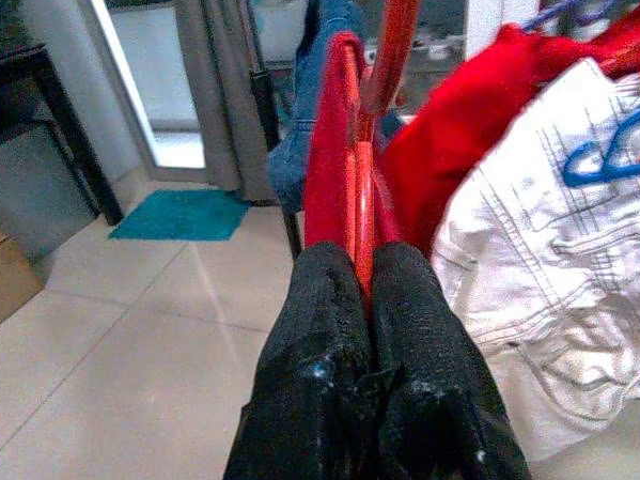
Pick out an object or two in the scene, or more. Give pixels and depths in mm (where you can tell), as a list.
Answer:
- red hanger [361, 207]
- white shirt [539, 288]: 268 mm
- blue hanger [613, 153]

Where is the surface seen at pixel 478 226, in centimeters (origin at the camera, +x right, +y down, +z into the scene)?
(9.7, -0.9, 26.1)

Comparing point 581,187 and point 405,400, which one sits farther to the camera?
point 581,187

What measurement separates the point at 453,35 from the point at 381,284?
3.133 ft

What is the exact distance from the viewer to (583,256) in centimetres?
25.5

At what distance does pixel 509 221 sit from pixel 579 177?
4.4 centimetres

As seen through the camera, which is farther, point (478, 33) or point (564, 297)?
point (478, 33)

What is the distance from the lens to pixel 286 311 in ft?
0.23

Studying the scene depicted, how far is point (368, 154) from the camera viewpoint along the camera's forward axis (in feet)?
0.33

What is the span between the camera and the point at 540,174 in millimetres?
247

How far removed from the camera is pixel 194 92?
1.36 meters

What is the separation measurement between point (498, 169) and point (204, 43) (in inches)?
48.27

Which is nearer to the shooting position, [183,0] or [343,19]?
[343,19]

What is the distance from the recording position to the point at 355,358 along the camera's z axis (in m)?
0.06

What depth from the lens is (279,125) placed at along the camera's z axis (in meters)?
0.63

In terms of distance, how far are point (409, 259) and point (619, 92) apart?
0.22m

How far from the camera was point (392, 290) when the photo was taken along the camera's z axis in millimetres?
75

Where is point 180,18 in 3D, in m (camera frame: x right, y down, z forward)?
(-0.413, -0.654, 1.253)
